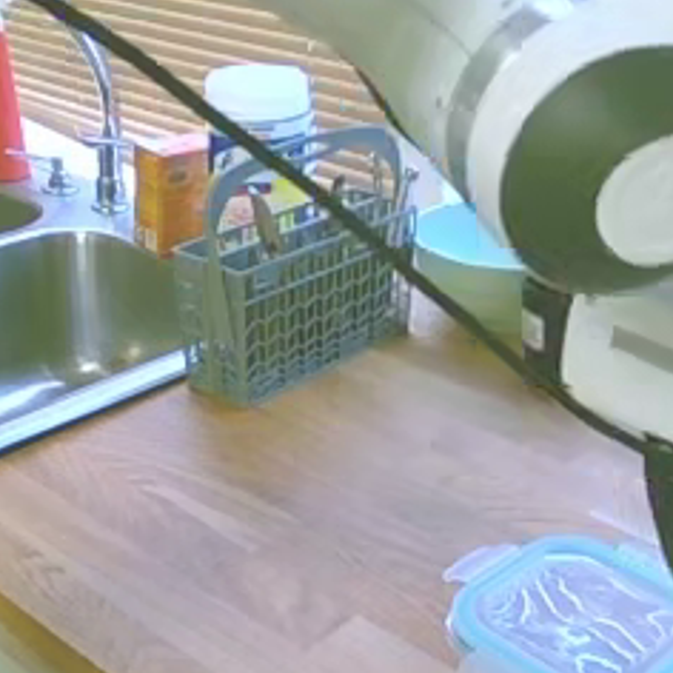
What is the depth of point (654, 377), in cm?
51.0
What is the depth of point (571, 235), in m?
0.355
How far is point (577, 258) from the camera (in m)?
0.361
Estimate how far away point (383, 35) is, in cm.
42.9
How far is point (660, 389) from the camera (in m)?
0.511
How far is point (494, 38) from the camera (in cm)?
37.5
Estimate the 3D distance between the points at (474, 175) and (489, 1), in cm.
6.6
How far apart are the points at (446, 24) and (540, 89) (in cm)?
7.9
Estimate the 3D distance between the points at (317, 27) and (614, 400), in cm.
22.7
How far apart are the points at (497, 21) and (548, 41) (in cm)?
3.5
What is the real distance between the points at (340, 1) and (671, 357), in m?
0.212
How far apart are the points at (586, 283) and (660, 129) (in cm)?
5.8
